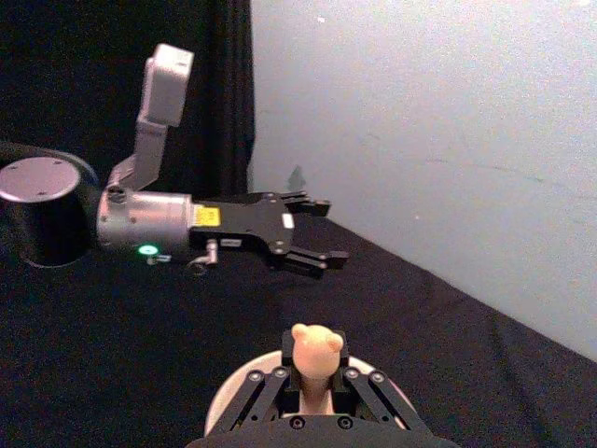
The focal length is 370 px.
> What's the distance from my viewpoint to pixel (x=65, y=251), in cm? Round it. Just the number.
31
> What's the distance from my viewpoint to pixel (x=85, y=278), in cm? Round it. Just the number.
48
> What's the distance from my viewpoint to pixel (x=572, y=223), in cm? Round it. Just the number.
40
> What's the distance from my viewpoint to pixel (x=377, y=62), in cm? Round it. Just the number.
59
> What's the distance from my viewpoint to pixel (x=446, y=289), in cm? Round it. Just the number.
52
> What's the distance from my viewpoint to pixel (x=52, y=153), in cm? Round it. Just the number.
32
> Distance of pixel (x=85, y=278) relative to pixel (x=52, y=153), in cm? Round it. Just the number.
21
